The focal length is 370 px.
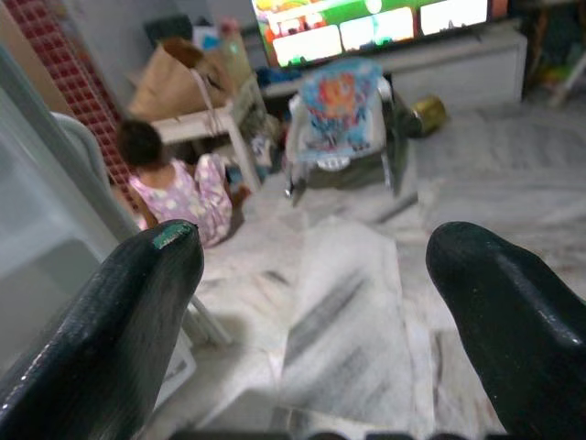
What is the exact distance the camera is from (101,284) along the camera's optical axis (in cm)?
6.5

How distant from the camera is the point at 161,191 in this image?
1.271 meters

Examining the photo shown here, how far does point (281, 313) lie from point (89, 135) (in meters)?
0.664

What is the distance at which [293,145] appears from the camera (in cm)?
143.0

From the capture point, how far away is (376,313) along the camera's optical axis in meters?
0.986

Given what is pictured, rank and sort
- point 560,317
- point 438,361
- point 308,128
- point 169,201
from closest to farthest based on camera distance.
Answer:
point 560,317
point 438,361
point 169,201
point 308,128

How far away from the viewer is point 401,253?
44.65 inches

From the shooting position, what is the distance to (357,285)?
3.539 ft

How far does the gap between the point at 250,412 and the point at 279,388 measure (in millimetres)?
85

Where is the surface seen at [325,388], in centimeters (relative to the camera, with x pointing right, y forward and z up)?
(6.8, 86.5, -39.2)

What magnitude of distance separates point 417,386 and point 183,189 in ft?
3.091

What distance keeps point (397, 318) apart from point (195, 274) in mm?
940

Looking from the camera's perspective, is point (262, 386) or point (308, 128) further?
point (308, 128)

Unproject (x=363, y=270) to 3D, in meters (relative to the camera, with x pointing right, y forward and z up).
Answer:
(0.202, 1.118, -0.155)

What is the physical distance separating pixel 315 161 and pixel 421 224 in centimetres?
42.7

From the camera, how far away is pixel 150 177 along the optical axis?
126.2cm

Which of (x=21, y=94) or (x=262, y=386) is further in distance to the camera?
(x=262, y=386)

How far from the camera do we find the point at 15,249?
47.8 centimetres

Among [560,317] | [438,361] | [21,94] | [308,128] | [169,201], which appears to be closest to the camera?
[560,317]

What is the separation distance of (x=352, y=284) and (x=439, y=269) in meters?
1.014

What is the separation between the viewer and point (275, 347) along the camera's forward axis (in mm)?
981

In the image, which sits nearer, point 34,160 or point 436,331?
point 34,160

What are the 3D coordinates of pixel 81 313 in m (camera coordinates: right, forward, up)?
(-0.034, 0.060, -0.015)
